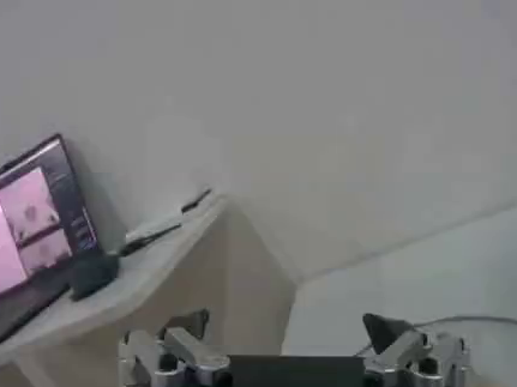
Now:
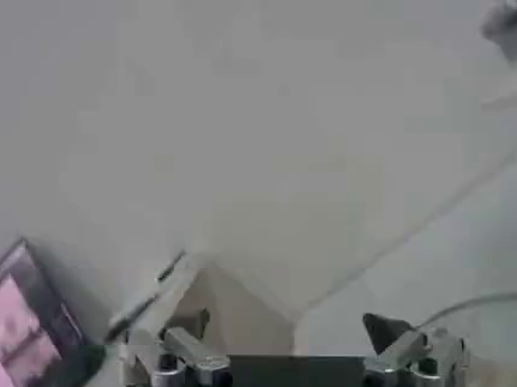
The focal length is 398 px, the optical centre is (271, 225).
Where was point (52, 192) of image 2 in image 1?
[99, 97]
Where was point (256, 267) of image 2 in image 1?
[275, 224]
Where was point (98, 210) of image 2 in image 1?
[140, 127]
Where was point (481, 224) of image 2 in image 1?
[506, 248]
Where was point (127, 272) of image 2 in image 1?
[152, 194]
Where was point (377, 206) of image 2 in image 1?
[408, 200]
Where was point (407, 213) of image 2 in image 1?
[434, 215]
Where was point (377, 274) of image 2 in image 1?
[388, 264]
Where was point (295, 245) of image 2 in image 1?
[319, 213]
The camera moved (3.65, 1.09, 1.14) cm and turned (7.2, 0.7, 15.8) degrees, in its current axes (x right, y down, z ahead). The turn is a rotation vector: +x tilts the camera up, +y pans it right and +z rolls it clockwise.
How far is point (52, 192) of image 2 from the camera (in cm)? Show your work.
In image 1: (99, 97)
Lens distortion: small
Without the rotation = (99, 97) rotated by (-7.2, -0.7, -15.8) degrees = (76, 200)
Parallax in x = 76 - 52 = 24 px
Pixels from centre = 76 - 271 = -195 px
Depth = (focal length · move right - pixels from centre · move ahead) / parallax = (398 · 3.65 - (-195) · 1.14) / 24 = (1452.7 - (-222.3)) / 24 = 1675 / 24 = 69.8 cm
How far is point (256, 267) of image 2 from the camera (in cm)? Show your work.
In image 1: (275, 224)
Lens distortion: small
Without the rotation = (275, 224) rotated by (-7.2, -0.7, -15.8) degrees = (277, 273)
Parallax in x = 277 - 256 = 21 px
Pixels from centre = 277 - 271 = 6 px
Depth = (focal length · move right - pixels from centre · move ahead) / parallax = (398 · 3.65 - 6 · 1.14) / 21 = (1452.7 - 6.84) / 21 = 1445.86 / 21 = 68.9 cm
